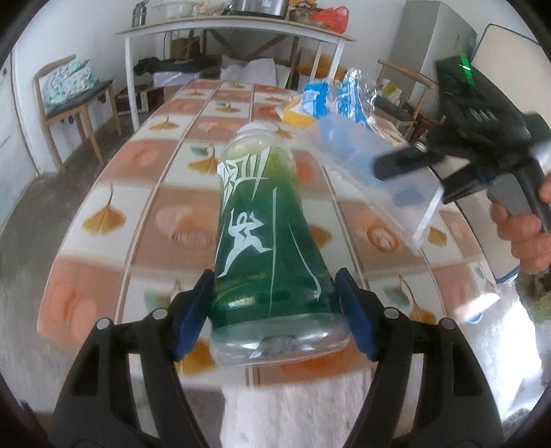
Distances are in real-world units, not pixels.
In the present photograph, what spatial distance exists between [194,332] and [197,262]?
0.087m

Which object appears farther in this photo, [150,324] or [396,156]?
[396,156]

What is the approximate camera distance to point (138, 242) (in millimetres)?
153

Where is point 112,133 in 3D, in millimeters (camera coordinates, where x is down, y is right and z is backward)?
(-654, -1245, -1145)

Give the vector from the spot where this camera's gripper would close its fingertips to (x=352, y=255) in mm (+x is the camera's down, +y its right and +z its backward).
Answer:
(-2, 72, -58)

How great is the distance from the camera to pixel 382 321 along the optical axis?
0.069 metres

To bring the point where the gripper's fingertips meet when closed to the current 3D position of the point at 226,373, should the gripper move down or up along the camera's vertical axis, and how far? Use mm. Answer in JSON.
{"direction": "down", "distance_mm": 64}

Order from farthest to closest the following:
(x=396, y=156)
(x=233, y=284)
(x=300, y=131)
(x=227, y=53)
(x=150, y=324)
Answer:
1. (x=227, y=53)
2. (x=300, y=131)
3. (x=396, y=156)
4. (x=233, y=284)
5. (x=150, y=324)

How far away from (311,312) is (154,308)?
112mm

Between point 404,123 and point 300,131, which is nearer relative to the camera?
point 300,131

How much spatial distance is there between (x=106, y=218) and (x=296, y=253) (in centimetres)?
18.5

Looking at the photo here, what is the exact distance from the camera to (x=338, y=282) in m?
0.102

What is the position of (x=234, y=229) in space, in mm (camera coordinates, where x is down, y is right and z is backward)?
(5, -23, -114)

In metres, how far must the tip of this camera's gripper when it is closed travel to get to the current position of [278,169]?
0.072

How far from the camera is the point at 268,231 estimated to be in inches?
4.21

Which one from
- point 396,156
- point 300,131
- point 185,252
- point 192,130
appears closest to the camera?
point 396,156

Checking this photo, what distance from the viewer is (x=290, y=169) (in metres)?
0.154

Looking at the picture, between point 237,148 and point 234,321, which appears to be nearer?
point 234,321

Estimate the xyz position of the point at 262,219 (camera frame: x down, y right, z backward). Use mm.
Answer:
(0, -8, -113)

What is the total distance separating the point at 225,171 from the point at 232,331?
0.114 m

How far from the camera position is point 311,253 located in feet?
0.338

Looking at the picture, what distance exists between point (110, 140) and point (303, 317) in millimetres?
1693

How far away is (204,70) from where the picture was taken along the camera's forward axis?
3.243 feet

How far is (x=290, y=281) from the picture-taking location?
0.087 m

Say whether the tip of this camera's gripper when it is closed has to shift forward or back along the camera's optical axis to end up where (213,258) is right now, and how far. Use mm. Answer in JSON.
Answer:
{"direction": "forward", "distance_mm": 31}

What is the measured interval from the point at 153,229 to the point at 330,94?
0.310m

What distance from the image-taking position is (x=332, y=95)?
0.287 m
